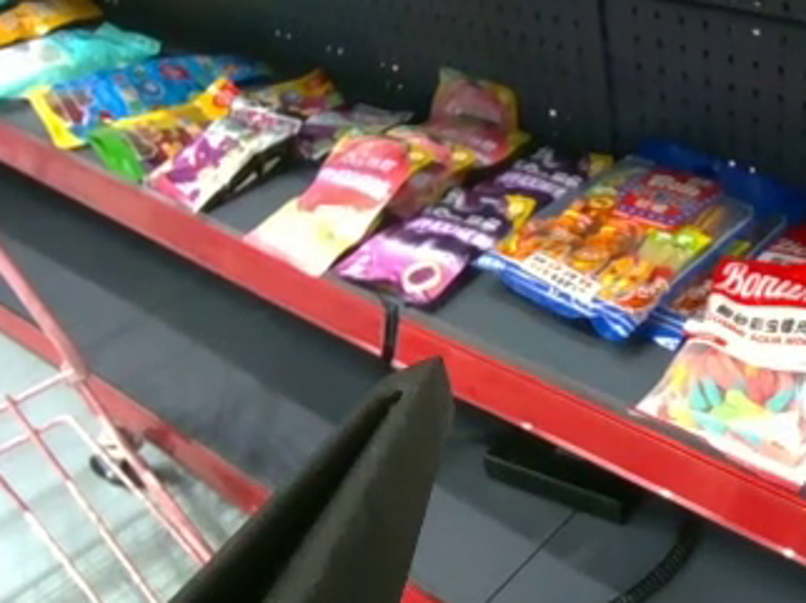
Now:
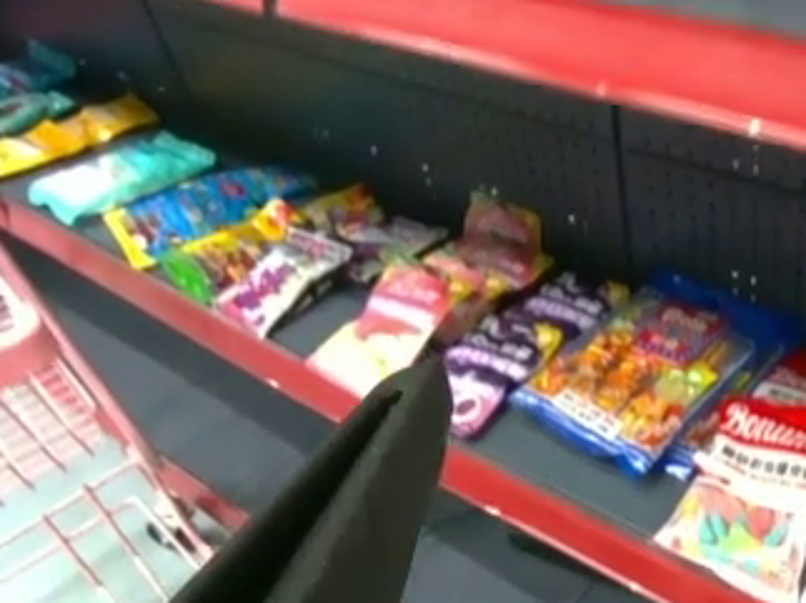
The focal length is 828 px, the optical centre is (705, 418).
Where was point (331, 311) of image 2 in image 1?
[277, 190]
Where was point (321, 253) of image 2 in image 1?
[268, 127]
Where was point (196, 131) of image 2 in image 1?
[143, 25]
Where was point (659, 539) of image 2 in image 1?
[643, 408]
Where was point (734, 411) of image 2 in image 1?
[731, 271]
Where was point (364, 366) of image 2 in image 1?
[309, 239]
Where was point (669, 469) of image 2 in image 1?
[656, 339]
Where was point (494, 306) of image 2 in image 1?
[460, 180]
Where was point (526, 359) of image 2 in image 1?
[494, 230]
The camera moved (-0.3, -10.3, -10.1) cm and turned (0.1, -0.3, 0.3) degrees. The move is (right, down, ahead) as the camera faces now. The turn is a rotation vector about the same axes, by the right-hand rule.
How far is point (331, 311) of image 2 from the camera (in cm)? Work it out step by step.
In image 1: (277, 190)
Lens distortion: small
With the camera's turn undone = (277, 190) rotated by (-0.1, 0.3, -0.3) degrees = (282, 194)
Disparity in y = 194 - 311 = -117 px
Pixels from centre = 194 - 418 = -224 px
Depth = (focal length · move down - pixels from centre · move ahead) / disparity = (828 · (-10.3) - (-224) · (-10.1)) / (-117) = (-8528.4 - 2262.4) / (-117) = -10790.8 / (-117) = 92.2 cm
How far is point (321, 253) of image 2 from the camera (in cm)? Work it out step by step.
In image 1: (268, 127)
Lens distortion: small
With the camera's turn undone = (268, 127) rotated by (-0.1, 0.3, -0.3) degrees = (272, 132)
Disparity in y = 132 - 253 = -121 px
Pixels from centre = 132 - 418 = -286 px
Depth = (focal length · move down - pixels from centre · move ahead) / disparity = (828 · (-10.3) - (-286) · (-10.1)) / (-121) = (-8528.4 - 2888.6) / (-121) = -11417 / (-121) = 94.4 cm
